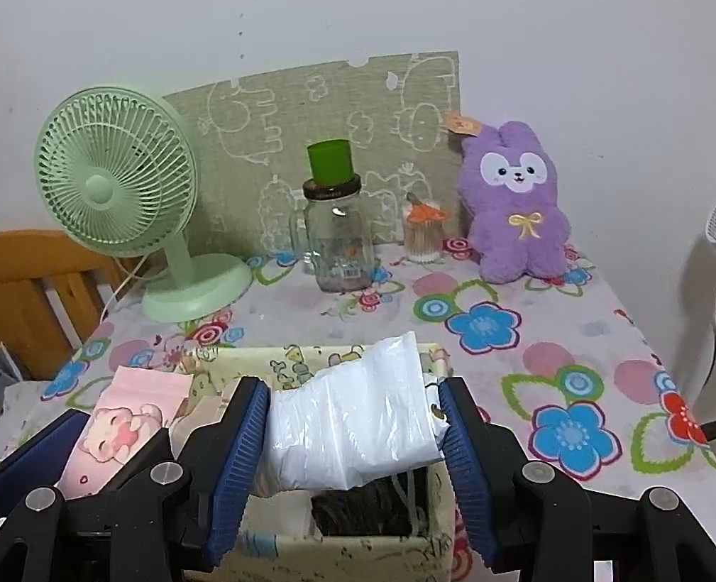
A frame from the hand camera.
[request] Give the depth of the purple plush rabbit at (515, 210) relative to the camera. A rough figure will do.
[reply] 50 centimetres
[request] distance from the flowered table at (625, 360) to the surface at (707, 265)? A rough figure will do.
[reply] 51 centimetres
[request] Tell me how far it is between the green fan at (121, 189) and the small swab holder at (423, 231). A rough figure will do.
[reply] 38 centimetres
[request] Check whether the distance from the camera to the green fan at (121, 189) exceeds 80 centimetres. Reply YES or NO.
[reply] NO
